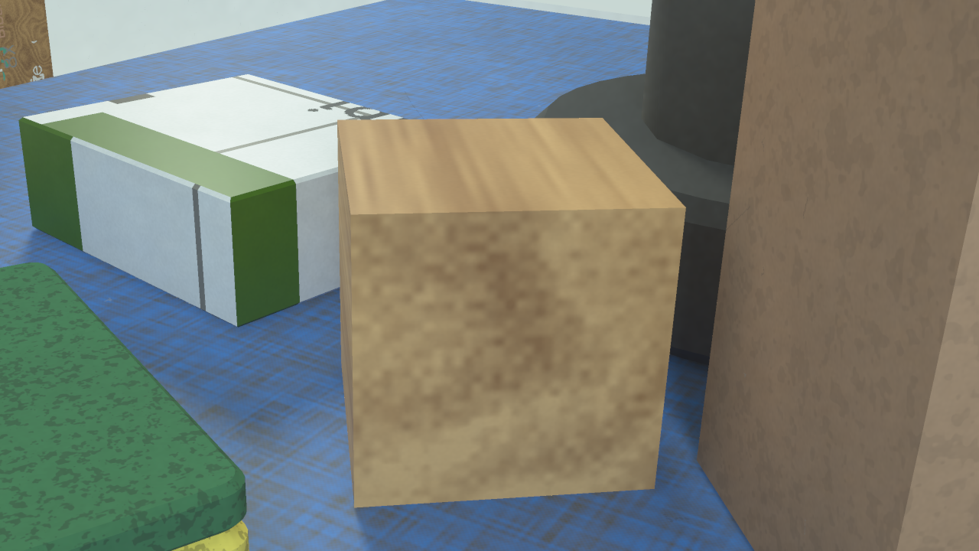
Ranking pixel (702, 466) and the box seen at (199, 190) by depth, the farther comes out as the box seen at (199, 190).
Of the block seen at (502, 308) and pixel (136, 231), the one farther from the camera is pixel (136, 231).
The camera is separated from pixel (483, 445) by 18.0 cm.
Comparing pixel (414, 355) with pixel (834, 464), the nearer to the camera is pixel (834, 464).
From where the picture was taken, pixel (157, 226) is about 24.7 cm away.
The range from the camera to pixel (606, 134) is 20.5 cm.
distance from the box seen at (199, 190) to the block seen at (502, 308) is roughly 9.0 cm
